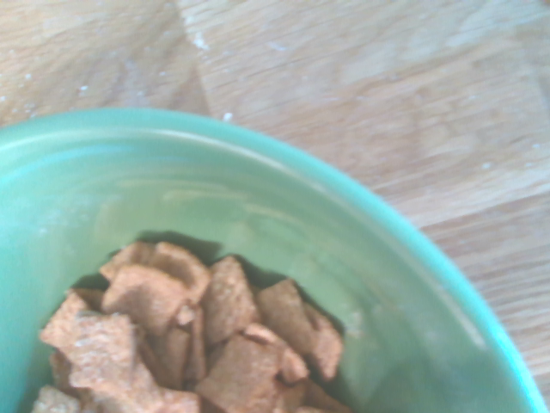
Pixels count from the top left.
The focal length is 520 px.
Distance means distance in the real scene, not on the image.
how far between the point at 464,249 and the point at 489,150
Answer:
29 mm.
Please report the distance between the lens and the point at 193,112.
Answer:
163 mm.
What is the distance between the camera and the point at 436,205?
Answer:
151 mm.
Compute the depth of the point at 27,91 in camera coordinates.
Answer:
172 mm.
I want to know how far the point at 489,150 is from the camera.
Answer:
149 mm.
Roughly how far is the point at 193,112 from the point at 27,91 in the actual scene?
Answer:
57 mm.
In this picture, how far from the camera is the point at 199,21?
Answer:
164 mm.
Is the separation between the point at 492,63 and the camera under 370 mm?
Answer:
Yes.
